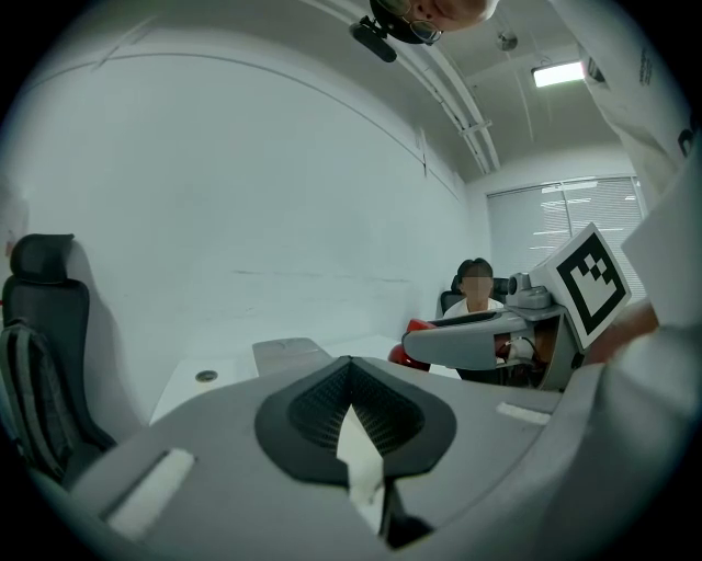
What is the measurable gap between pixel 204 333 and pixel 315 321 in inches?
16.49

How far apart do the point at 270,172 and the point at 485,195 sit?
2649 millimetres

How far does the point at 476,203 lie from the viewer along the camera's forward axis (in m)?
1.922

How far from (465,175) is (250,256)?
9.789ft

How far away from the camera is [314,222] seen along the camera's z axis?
0.670 m

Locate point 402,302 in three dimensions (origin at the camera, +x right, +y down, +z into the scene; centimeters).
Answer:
(32.6, 16.7, 103.7)

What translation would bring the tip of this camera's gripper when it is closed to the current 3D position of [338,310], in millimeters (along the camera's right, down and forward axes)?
(-69, 101, 640)

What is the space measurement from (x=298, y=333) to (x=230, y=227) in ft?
1.554

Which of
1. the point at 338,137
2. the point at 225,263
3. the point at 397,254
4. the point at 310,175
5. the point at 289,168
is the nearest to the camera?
the point at 225,263

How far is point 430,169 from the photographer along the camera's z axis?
133.7cm

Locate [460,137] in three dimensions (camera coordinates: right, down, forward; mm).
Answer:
(1633, -2110, 1773)

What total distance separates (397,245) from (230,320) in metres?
0.936

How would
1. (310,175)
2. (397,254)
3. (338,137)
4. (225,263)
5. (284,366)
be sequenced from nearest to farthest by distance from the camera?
(284,366) → (225,263) → (310,175) → (338,137) → (397,254)

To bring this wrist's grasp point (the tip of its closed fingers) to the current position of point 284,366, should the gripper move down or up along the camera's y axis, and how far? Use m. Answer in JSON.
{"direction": "down", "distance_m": 0.160}

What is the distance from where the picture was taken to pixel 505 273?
5.454 ft

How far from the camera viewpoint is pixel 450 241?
1.528m

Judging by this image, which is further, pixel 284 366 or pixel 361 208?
pixel 361 208

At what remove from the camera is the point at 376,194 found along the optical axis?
0.890 meters

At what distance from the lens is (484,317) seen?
0.139 metres

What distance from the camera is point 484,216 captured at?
1.845 metres

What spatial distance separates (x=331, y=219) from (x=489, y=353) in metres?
0.728

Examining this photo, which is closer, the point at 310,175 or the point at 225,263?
the point at 225,263

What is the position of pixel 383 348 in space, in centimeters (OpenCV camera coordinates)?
(14.3, 32.3, 70.2)

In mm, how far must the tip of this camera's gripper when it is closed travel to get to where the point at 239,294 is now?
558

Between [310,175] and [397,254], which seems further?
[397,254]

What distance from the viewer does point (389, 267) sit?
959 mm

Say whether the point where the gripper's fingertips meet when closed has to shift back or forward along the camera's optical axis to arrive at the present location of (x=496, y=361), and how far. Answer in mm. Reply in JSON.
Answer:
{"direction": "back", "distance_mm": 23}
